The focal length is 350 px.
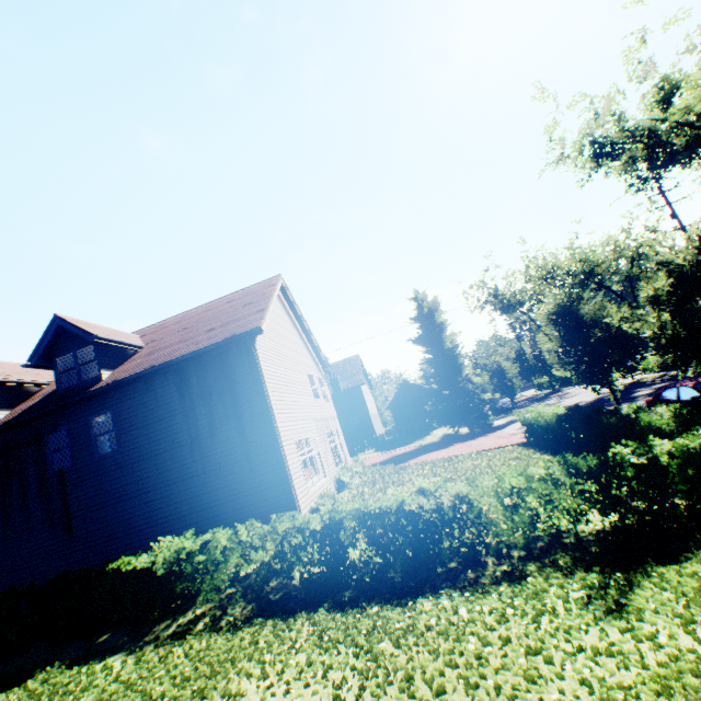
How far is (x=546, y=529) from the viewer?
7.60m

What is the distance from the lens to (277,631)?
5.98 metres

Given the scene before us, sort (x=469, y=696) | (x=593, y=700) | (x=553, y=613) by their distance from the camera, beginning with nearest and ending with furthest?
(x=593, y=700) < (x=469, y=696) < (x=553, y=613)

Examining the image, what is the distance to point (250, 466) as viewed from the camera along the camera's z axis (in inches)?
478

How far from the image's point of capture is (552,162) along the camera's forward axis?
86.4 feet

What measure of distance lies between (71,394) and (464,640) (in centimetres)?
1562

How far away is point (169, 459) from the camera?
12.7m

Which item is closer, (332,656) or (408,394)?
(332,656)

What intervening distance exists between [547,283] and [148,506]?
1646 inches

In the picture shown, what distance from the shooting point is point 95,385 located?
1378 cm

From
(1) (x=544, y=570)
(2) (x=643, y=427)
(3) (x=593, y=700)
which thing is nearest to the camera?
(3) (x=593, y=700)

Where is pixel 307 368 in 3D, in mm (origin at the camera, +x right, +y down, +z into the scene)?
(-2349, 981, 19031)

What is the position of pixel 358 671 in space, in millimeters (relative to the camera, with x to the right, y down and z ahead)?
(108, 4231, 4613)

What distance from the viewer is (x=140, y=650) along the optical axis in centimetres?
676

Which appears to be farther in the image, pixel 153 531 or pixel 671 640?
pixel 153 531

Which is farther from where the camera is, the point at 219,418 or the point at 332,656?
the point at 219,418

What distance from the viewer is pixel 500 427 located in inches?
1201

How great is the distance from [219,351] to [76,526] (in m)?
8.27

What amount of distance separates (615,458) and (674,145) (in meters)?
29.3

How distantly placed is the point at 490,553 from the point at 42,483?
52.3ft

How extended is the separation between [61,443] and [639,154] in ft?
124

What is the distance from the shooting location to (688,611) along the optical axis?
174 inches

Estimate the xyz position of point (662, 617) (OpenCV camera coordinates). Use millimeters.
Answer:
(3862, 3305, 4344)
